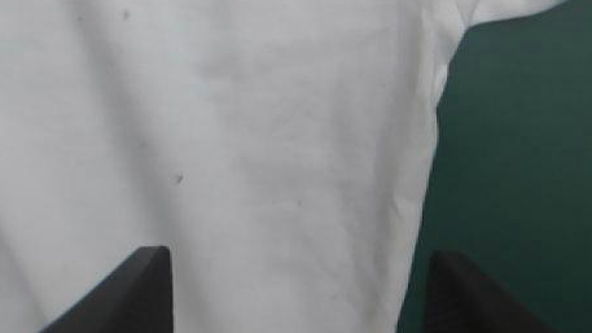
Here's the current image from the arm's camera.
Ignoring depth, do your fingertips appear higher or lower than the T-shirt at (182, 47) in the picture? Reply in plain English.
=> The fingertips are lower in the picture.
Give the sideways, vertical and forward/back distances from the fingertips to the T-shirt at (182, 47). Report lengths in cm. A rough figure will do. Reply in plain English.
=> About 4 centimetres left, 2 centimetres up and 10 centimetres forward.
